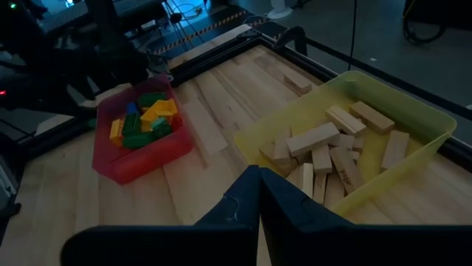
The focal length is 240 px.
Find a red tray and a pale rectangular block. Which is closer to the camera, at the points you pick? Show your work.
Red tray: pixel (122, 163), depth ≈ 44.1 cm
Pale rectangular block: pixel (317, 137), depth ≈ 35.3 cm
Depths: 35.3 < 44.1
Answer: pale rectangular block
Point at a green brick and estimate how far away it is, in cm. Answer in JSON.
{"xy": [131, 125], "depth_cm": 51.9}
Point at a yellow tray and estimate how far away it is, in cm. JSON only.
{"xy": [430, 125], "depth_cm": 33.6}
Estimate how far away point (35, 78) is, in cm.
39.1
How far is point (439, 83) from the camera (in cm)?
156.4
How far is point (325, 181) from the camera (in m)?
0.341
